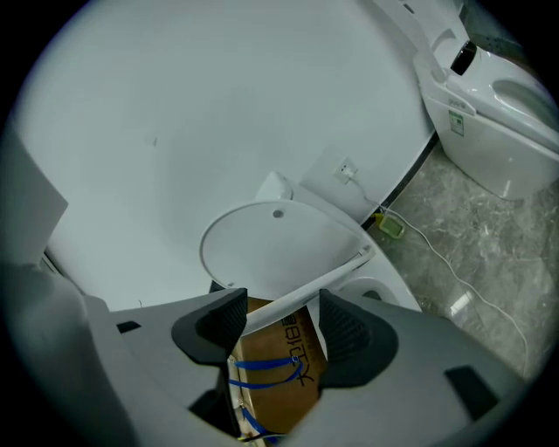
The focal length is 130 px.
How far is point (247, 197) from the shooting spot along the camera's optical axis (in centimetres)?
45.1

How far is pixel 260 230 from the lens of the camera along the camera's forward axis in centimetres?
25.2

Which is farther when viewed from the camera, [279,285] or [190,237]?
[190,237]

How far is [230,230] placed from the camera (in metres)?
0.245

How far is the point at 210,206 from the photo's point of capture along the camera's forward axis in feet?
1.433

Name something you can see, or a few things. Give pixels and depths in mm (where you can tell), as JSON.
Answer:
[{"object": "seat", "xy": [328, 282]}, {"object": "cable", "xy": [448, 264]}, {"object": "lid", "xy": [271, 248], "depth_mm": 286}]

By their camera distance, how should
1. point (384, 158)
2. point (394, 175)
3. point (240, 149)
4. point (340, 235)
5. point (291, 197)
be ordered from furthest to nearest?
point (394, 175)
point (384, 158)
point (240, 149)
point (340, 235)
point (291, 197)

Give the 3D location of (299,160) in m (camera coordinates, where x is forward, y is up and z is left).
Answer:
(0.408, 0.213, -0.057)

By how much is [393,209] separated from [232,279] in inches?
35.08

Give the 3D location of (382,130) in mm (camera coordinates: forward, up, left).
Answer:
(376, 369, -392)

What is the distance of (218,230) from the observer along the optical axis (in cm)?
24.2

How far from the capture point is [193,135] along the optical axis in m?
0.285

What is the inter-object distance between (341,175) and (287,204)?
37.2 cm

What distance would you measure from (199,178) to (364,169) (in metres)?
0.626

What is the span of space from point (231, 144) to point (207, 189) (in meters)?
0.166

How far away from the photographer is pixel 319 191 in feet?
1.655

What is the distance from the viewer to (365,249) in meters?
0.351

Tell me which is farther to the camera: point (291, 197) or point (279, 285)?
point (279, 285)
